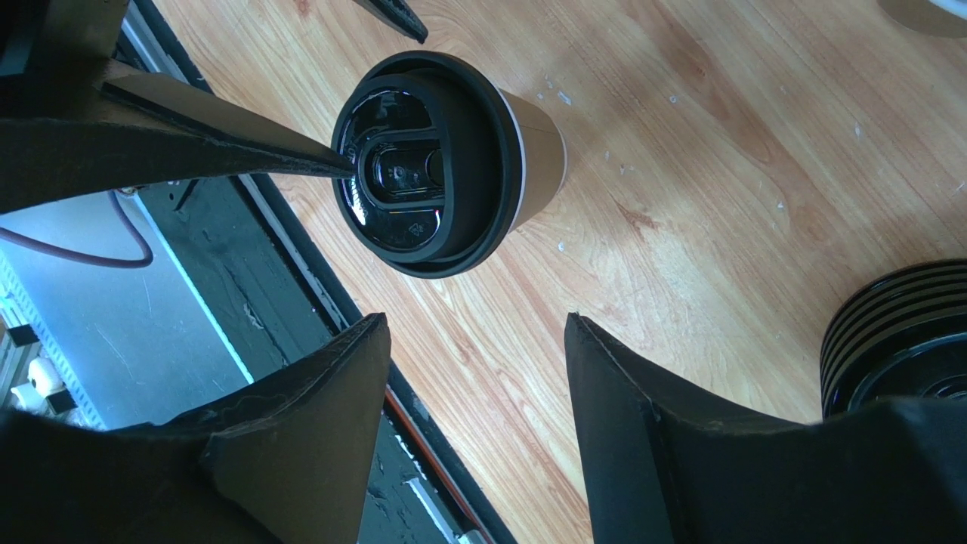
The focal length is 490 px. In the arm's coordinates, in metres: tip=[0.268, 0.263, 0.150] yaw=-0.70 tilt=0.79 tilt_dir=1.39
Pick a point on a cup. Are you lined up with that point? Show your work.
Cup: pixel (455, 149)
Going straight down, the gripper lands at: (591, 253)
Error right in the picture ≈ -0.019 m
Error up in the picture ≈ 0.053 m
Picture right, in the arm's axes = (cos(yaw), sin(yaw)) = (cos(-0.70), sin(-0.70)) = (0.765, -0.644)
Picture up, in the arm's axes = (-sin(yaw), cos(yaw)) = (0.644, 0.765)
Move = error right * picture right + error up * picture up = -0.019 * (0.765, -0.644) + 0.053 * (0.644, 0.765) = (0.020, 0.053) m
New position = tip + move = (0.268, 0.263) + (0.020, 0.053) = (0.288, 0.316) m
Distance to move = sqrt(0.020^2 + 0.053^2) = 0.057 m
Lined up (within 0.02 m)? 0.057 >= 0.02, so no
